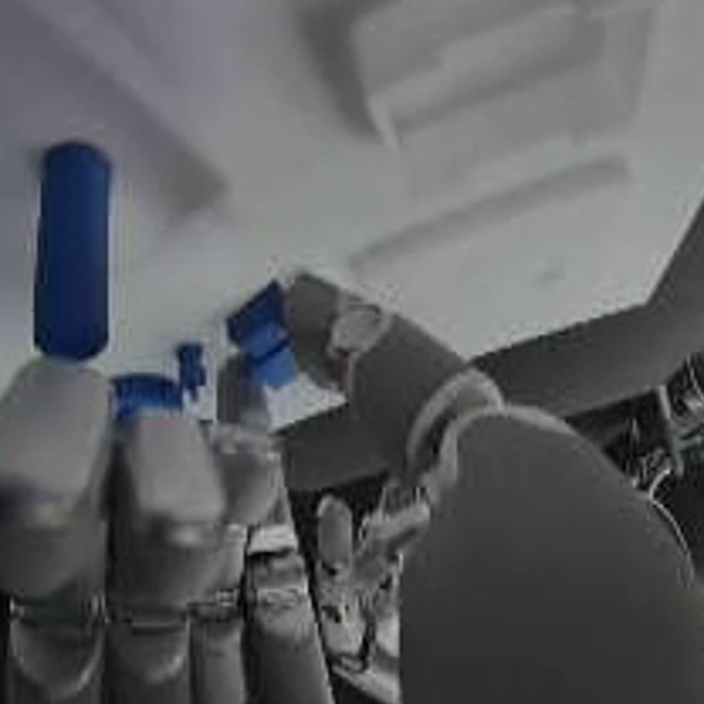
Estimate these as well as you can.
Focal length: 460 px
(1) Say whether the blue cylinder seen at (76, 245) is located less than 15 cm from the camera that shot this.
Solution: yep
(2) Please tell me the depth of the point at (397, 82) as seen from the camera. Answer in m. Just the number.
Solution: 0.094
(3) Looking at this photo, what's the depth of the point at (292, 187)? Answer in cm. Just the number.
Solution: 14.2
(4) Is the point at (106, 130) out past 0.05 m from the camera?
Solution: yep
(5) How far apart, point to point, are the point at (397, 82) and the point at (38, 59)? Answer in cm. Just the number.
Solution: 7.4
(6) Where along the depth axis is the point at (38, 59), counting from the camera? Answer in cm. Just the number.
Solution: 7.8
